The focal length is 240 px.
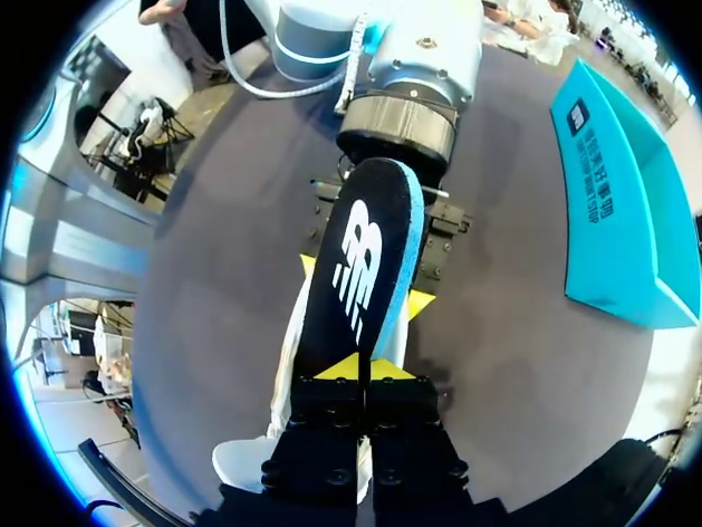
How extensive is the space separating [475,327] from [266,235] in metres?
0.26

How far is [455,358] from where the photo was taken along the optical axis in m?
0.21

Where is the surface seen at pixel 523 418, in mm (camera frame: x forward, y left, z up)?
(174, -200, -183)

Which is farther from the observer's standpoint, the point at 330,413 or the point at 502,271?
the point at 502,271

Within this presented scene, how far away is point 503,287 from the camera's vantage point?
21.3cm

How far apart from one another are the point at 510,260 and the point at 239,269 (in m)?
0.32

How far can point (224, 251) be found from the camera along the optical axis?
0.28 metres

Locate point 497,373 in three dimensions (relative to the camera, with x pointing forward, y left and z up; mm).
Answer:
(195, -154, -118)

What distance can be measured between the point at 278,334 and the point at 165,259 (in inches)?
9.82

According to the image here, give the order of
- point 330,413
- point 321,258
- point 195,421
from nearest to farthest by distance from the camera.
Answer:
point 330,413
point 321,258
point 195,421

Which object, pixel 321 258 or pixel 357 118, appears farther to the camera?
pixel 321 258

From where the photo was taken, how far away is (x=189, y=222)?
0.996 feet

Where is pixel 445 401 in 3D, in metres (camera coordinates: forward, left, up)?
(0.200, -0.097, -0.144)

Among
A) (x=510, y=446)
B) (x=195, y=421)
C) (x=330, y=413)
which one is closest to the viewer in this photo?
(x=330, y=413)

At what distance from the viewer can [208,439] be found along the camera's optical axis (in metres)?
0.23

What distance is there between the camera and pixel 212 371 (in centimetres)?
24.9

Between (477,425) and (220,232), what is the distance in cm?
39.9

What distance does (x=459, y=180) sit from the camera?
246mm

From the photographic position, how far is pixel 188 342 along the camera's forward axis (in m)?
0.26

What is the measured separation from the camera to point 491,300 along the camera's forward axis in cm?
21.3

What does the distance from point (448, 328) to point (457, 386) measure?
65 millimetres

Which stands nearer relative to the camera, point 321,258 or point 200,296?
point 321,258

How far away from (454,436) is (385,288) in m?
0.23
